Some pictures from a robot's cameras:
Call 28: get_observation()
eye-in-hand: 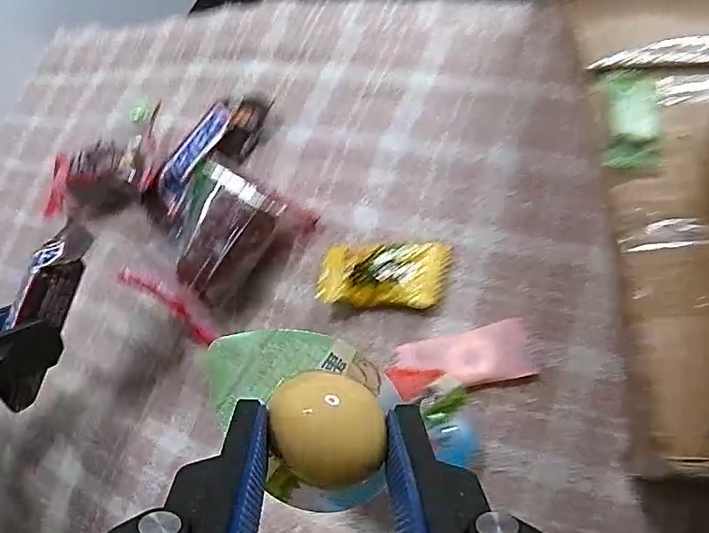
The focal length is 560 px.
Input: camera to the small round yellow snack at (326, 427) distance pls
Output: 4.4 in
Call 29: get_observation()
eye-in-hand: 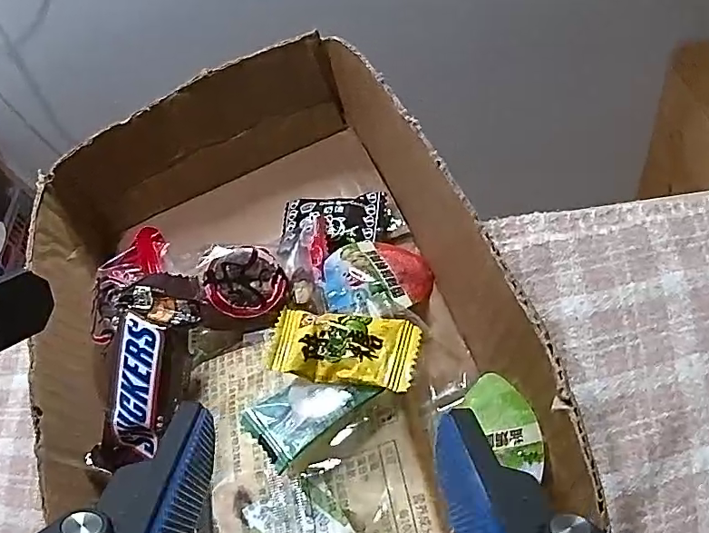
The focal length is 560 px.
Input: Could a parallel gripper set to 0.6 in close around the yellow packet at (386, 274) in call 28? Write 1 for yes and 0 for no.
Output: 0
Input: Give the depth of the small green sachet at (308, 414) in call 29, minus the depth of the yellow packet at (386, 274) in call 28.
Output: -1.5 in
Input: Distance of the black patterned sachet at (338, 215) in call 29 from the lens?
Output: 9.9 in
